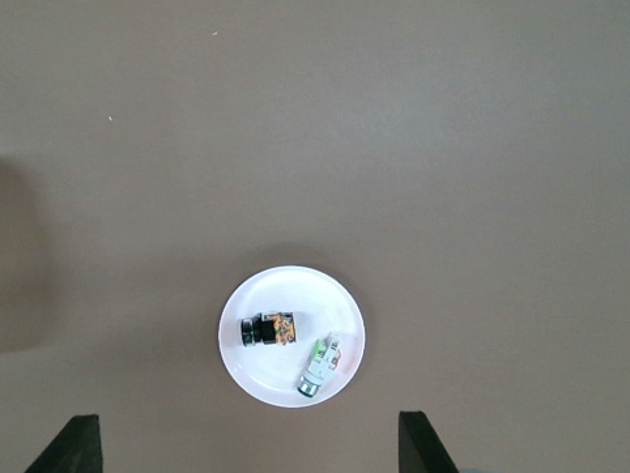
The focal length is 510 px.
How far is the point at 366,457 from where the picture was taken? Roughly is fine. Around 0.68 m
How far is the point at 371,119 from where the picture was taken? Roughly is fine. Around 0.63 m
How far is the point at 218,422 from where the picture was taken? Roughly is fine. Around 0.67 m
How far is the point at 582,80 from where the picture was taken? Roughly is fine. Around 0.63 m
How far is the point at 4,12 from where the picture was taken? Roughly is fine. Around 0.60 m
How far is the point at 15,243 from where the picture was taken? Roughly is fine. Around 0.63 m
